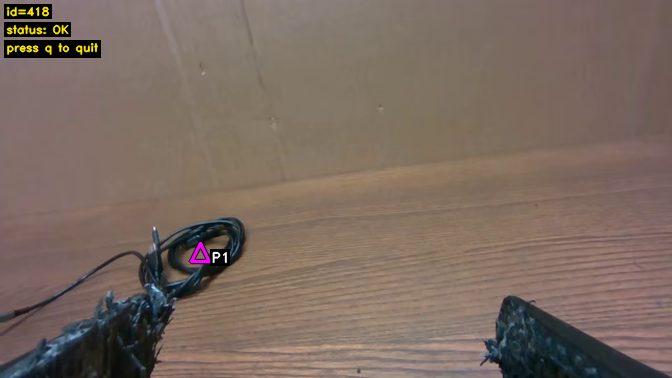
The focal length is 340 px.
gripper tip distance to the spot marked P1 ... 431 mm
